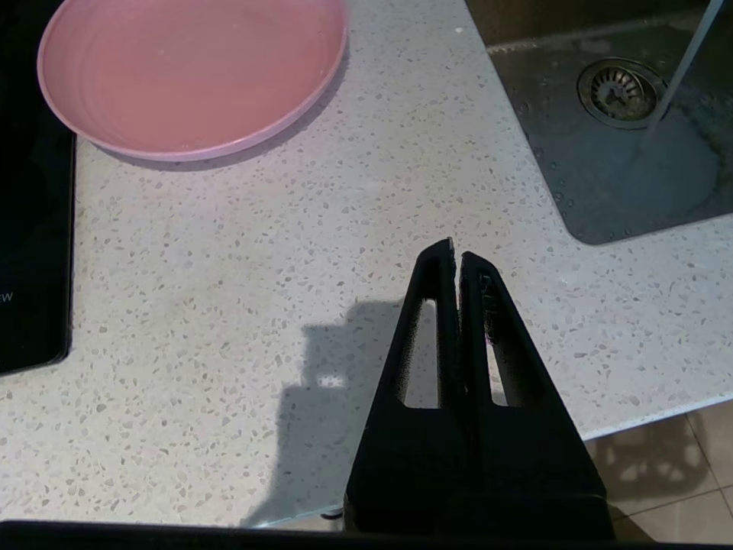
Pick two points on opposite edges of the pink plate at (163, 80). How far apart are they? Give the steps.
True span ~ 18.0 cm
Edge pixels: (39, 80), (330, 80)
Span in pixels = 330 - 39 = 291 px
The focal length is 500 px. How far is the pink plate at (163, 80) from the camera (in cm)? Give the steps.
Distance = focal length * true span / span in pixels = 500 * 18.0 / 291 = 30.9 cm
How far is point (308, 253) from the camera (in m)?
0.278
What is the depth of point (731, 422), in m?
0.995
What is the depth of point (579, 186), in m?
0.563
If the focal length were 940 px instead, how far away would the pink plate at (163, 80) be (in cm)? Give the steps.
Distance = focal length * true span / span in pixels = 940 * 18.0 / 291 = 58.1 cm
